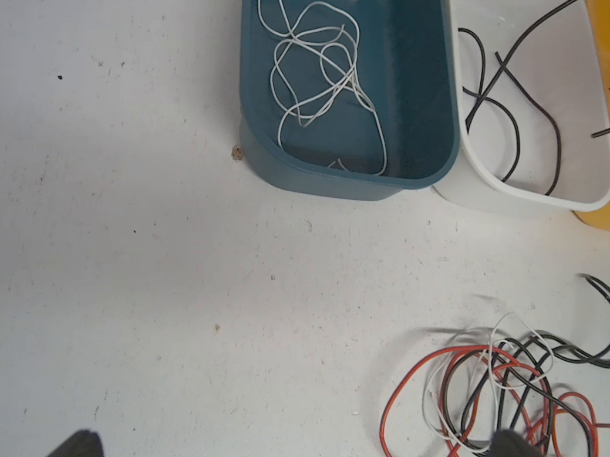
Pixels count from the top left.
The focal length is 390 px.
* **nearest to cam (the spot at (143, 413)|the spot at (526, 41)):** The spot at (143, 413)
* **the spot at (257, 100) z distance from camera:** 0.326m
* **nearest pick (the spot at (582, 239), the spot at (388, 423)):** The spot at (388, 423)
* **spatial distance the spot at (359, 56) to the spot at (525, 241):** 0.231m
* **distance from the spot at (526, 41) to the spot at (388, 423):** 0.409m
